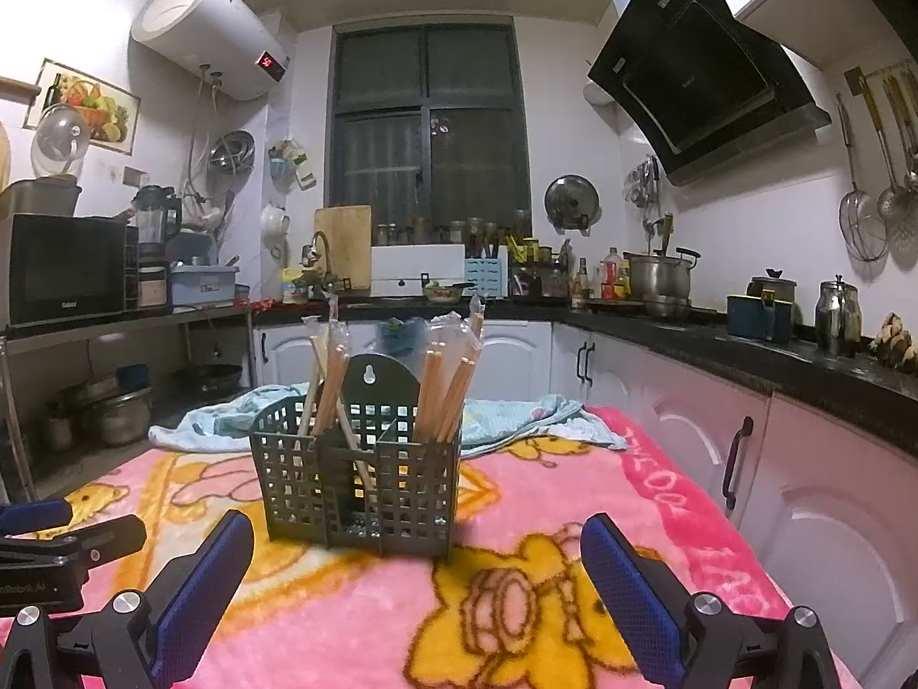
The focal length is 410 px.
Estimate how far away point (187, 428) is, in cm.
60.7
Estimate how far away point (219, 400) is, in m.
1.453
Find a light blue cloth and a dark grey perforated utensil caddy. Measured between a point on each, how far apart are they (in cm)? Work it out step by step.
Light blue cloth: at (216, 428), depth ~ 61.2 cm
Dark grey perforated utensil caddy: at (315, 500), depth ~ 33.2 cm
Offset in the image plane ~ 24.8 cm
Depth offset = 61.2 - 33.2 = 28.0 cm
Total distance = sqrt(offset in the image plane**2 + depth offset**2) = sqrt(24.8**2 + 28.0**2) = 37.4 cm
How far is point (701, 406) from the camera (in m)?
0.516
